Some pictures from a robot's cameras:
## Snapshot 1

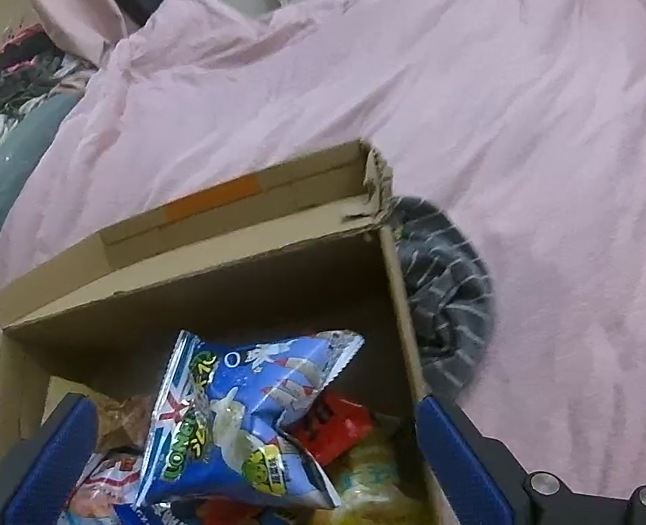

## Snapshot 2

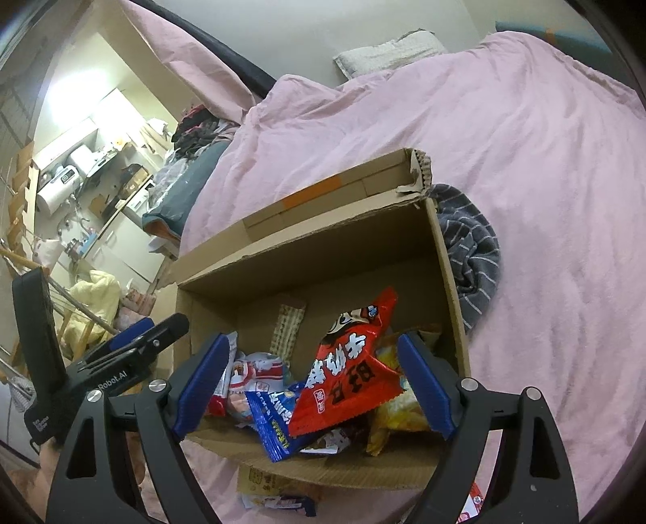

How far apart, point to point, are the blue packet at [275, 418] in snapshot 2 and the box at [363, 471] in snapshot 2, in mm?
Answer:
~91 mm
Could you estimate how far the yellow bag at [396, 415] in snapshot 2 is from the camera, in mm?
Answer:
~144 mm
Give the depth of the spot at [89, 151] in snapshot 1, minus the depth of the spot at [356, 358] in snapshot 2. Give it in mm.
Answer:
431 mm
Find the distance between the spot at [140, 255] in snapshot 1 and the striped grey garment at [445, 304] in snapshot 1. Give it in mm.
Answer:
~298 mm
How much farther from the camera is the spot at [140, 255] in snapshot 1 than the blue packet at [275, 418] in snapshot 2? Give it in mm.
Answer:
219 mm
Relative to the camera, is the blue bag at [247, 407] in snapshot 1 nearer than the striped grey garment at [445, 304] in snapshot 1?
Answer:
yes
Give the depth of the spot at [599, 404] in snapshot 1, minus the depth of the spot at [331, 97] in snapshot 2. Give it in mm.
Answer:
-529 mm
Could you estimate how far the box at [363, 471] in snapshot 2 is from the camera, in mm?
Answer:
~127 mm
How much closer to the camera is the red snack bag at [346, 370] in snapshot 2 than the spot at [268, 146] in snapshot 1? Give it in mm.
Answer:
441 mm
